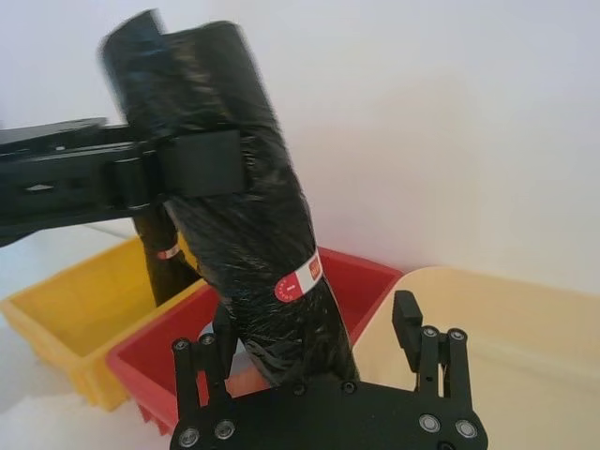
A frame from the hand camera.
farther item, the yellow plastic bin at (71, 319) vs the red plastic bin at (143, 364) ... yellow plastic bin
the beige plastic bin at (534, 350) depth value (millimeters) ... 358
